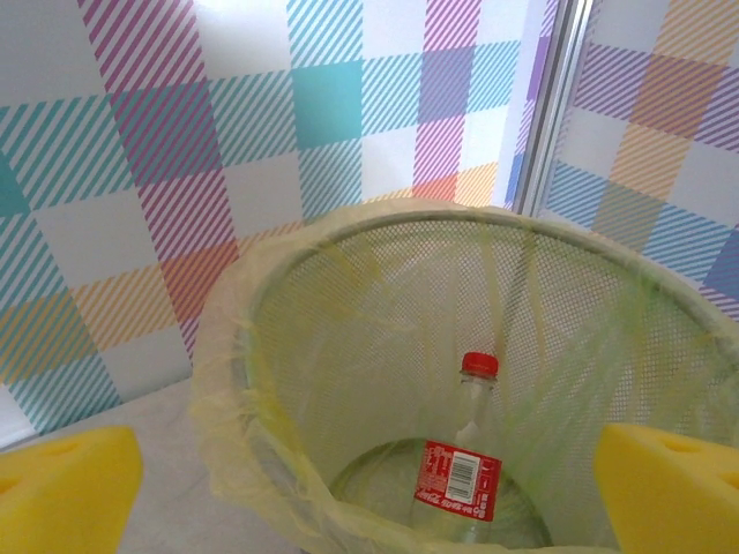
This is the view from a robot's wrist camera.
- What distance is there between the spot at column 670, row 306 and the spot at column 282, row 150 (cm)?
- ~39.3 centimeters
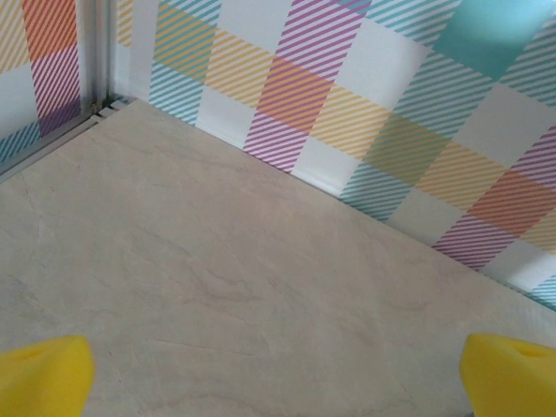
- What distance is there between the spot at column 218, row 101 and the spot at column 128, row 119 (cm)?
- ~14.1 centimeters
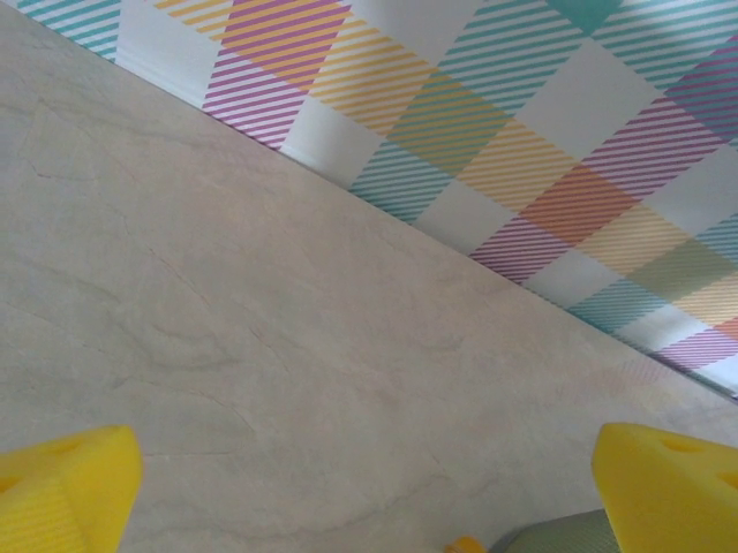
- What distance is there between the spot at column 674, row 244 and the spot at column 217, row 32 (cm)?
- ~53.0 centimeters
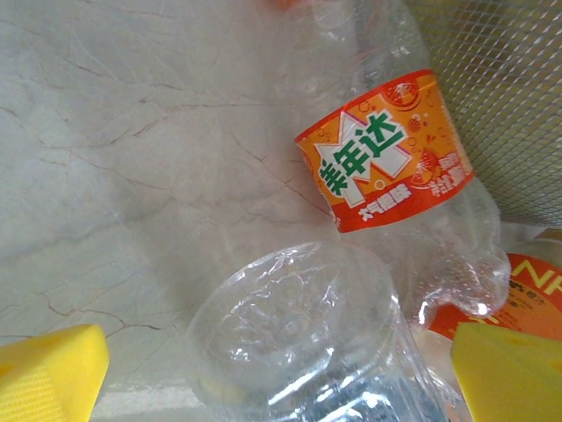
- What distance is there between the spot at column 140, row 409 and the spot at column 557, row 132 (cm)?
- ~17.3 centimeters
